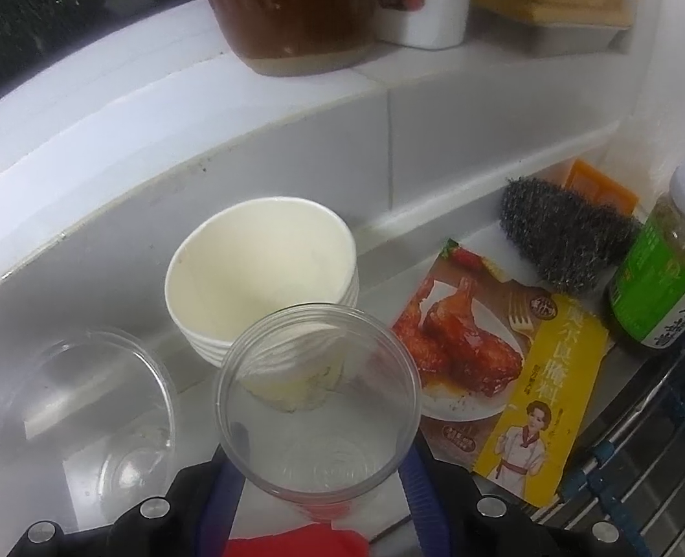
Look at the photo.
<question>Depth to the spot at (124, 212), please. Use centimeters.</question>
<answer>14.6 cm.</answer>
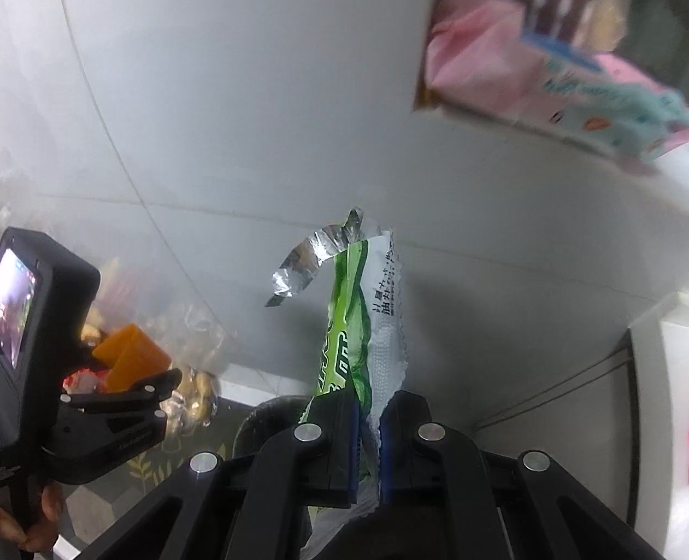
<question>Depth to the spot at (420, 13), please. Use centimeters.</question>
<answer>11.4 cm.</answer>
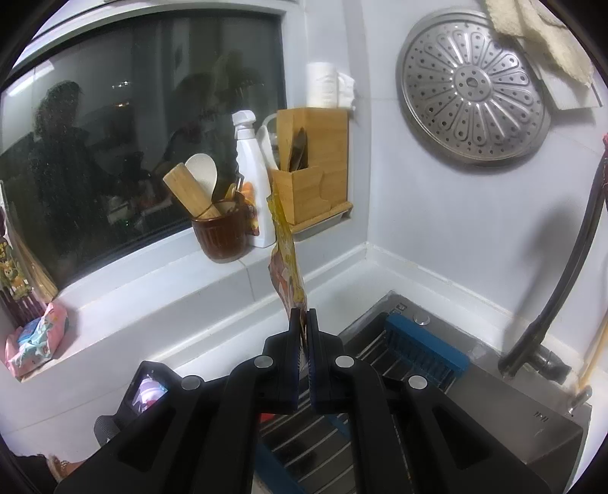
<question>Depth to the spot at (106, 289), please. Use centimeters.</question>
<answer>33.4 cm.</answer>
